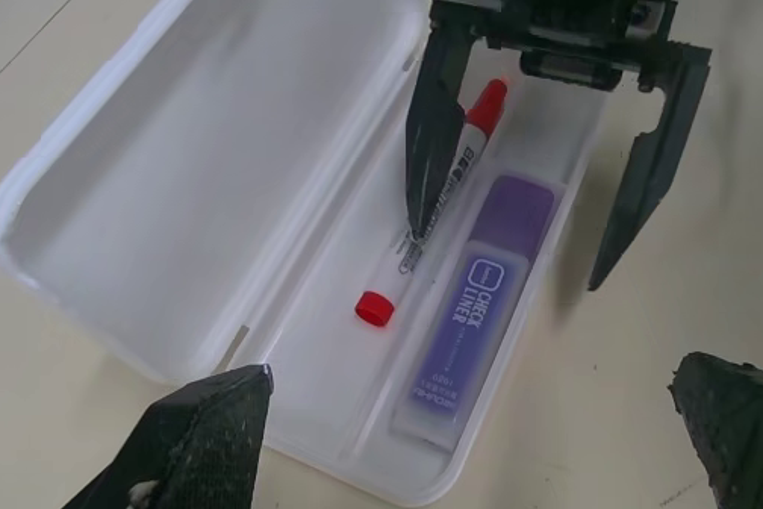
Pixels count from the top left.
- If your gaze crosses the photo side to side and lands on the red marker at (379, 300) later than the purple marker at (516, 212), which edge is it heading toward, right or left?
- left
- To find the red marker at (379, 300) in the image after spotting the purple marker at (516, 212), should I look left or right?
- left
